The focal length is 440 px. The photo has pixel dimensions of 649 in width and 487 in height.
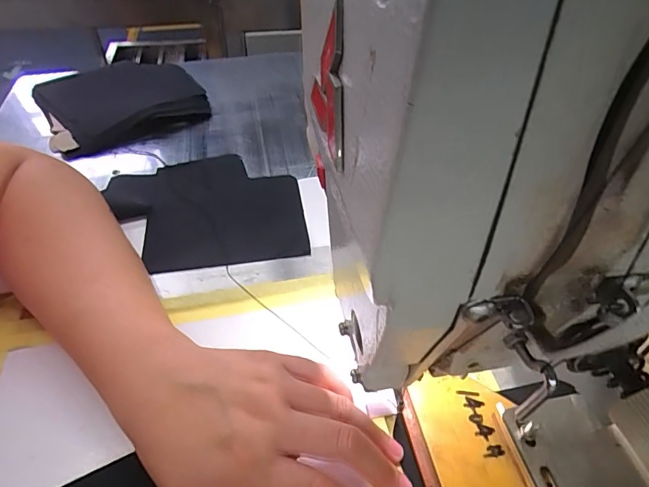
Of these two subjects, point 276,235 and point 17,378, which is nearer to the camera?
point 17,378

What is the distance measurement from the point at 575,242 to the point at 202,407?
18.7 centimetres

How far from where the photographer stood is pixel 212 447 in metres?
0.210

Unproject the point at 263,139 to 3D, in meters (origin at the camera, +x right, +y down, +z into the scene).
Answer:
(-0.065, -0.111, 0.466)

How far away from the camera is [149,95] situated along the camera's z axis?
1.630ft

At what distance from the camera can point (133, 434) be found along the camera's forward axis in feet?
0.749

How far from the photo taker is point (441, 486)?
0.231 meters

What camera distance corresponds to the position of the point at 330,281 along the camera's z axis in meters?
0.333

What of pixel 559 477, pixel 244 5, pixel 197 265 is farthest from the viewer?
pixel 244 5

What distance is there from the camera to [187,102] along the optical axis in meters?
0.507

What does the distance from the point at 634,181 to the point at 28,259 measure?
32.4 centimetres

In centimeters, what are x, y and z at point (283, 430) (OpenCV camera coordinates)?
(-2.0, 9.1, 21.3)

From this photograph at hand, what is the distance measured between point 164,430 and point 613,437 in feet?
0.773

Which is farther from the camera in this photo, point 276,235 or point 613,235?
point 276,235

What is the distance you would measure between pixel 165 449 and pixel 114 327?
7.5cm

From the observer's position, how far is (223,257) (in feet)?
1.150

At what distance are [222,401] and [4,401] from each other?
15.6 cm

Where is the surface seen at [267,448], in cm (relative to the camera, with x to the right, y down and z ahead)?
(-2.7, 9.8, 20.9)

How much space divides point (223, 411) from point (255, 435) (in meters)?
0.020

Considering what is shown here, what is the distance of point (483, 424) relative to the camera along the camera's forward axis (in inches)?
9.94

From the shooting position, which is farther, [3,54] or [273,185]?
[3,54]

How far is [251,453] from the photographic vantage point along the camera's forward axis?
0.208 meters

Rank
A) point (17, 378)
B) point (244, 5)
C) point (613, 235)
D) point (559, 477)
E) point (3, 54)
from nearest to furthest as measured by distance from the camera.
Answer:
point (613, 235) < point (559, 477) < point (17, 378) < point (3, 54) < point (244, 5)
